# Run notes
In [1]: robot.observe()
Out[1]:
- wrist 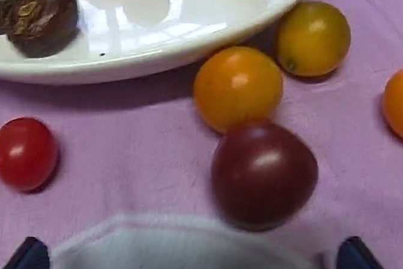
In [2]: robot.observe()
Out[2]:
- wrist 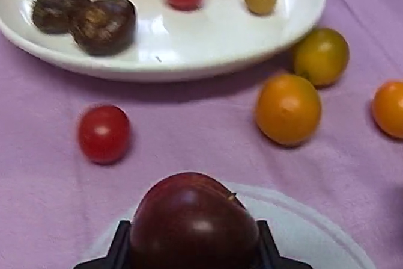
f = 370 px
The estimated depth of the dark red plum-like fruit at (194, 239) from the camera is 94 mm.
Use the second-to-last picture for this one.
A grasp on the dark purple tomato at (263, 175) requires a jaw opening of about 36 mm.
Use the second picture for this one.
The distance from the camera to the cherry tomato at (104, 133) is 178 mm.
